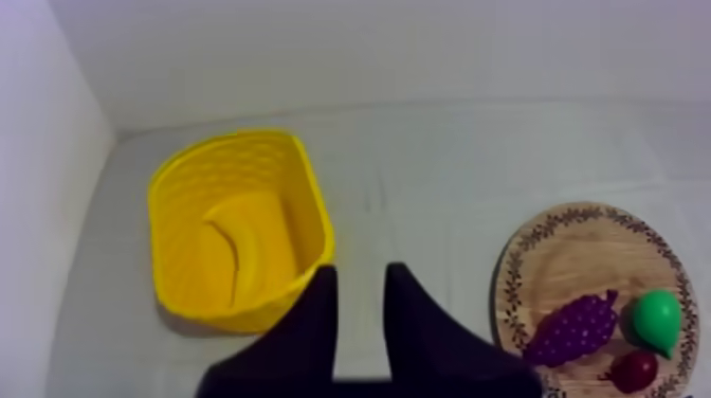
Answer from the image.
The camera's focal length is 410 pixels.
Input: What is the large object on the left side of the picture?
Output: It is a basket with an open top.
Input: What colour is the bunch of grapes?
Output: The bunch of grapes is purple.
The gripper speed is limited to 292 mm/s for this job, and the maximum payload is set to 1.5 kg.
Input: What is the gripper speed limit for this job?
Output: 292 mm/s
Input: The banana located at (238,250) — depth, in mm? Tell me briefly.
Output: Around 510 millimetres.
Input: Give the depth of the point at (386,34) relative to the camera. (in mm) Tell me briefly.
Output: About 582 millimetres.
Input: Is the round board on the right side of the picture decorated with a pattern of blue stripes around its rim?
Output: No, the rim of the round board is decorated with a dark, leafy pattern.
